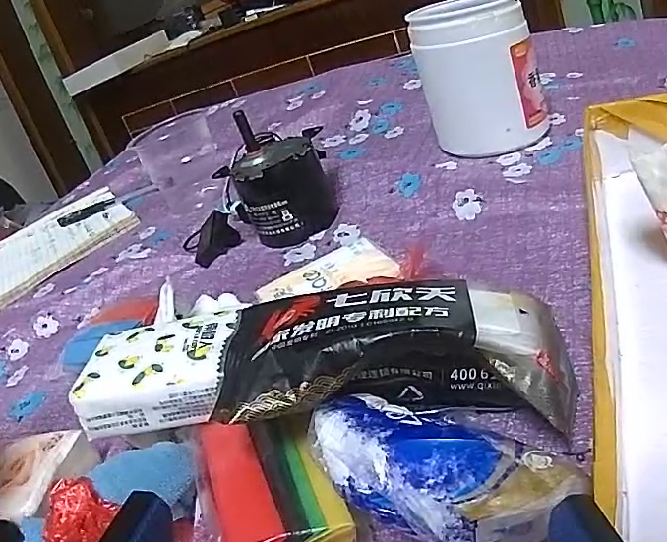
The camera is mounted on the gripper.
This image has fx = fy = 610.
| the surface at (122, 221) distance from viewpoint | 21.2 in |
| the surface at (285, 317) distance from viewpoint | 8.6 in |
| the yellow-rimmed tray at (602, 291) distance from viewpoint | 6.9 in |
